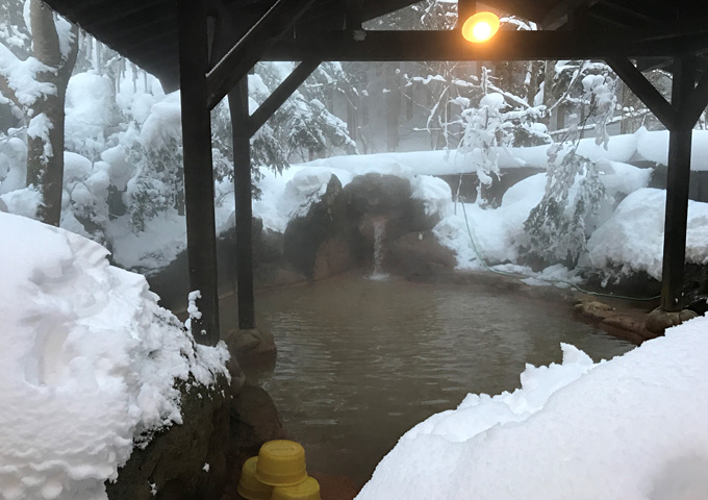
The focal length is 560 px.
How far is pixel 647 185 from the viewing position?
35.2 feet

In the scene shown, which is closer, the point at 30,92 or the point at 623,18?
the point at 623,18

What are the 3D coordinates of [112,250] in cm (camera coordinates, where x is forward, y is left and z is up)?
(818, 354, -1)

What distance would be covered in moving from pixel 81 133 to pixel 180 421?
28.6 ft

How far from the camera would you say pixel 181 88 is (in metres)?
3.47

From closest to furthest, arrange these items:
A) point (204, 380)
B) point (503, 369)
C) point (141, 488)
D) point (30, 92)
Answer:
point (141, 488) < point (204, 380) < point (503, 369) < point (30, 92)

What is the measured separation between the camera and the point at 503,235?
11.5 m

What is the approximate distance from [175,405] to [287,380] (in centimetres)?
284

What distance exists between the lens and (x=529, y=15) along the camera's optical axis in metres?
5.65

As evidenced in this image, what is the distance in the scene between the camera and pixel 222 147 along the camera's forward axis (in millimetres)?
9922

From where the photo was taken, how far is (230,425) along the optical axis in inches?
136

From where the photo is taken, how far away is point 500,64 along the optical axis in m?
13.9

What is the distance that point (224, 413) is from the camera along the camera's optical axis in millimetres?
2879

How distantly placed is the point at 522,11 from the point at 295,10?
10.0 feet

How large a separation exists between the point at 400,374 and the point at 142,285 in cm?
333

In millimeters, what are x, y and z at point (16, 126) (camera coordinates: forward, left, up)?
(10734, 6515, 2379)

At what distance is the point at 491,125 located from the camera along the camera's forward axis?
11789mm

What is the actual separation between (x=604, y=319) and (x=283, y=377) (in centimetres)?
426

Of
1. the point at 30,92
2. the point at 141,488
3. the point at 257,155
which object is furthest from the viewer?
the point at 257,155

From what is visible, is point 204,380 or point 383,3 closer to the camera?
point 204,380

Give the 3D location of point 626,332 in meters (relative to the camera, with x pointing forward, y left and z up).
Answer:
(6.46, -3.16, -0.96)

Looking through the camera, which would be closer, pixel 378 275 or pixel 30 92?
pixel 30 92

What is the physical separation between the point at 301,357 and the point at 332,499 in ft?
8.80
